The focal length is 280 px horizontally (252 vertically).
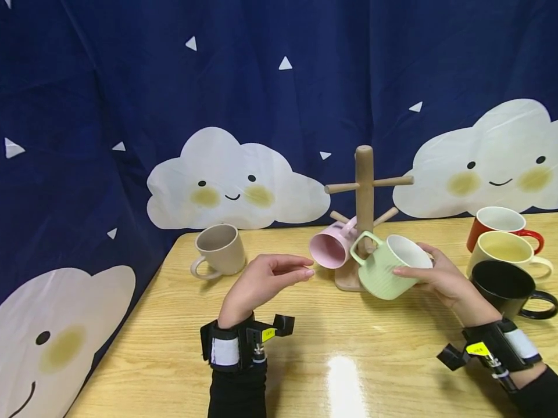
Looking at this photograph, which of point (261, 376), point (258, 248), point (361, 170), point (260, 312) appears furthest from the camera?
point (258, 248)

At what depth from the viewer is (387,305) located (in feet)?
1.625

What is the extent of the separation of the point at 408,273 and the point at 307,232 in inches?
13.45

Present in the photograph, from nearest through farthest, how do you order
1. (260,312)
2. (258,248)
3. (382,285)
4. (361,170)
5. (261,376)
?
(261,376) < (361,170) < (382,285) < (260,312) < (258,248)

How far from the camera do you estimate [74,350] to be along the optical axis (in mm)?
459

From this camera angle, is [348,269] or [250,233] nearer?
[348,269]

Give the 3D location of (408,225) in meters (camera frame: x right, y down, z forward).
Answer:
(0.312, 0.046, 0.644)

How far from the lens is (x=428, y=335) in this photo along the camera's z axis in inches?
17.25

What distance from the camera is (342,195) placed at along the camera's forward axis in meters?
0.649

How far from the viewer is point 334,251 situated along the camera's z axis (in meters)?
0.569

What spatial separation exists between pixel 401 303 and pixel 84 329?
20.71 inches

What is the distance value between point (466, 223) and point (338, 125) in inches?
16.00

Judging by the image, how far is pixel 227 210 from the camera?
0.720 metres

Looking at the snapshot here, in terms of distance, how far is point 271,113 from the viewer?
0.548 m

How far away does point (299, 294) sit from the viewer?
21.55 inches

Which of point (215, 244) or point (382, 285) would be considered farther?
point (215, 244)

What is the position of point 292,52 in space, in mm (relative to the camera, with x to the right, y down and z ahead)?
(23, -294, 470)

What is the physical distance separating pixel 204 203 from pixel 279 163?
9.41 inches

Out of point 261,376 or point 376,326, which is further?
point 376,326

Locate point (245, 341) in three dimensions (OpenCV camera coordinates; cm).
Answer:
(-3.8, 17.3, 33.2)

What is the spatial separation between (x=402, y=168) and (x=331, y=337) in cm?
39.6

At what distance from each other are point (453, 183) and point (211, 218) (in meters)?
0.588

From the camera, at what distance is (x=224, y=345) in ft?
1.045
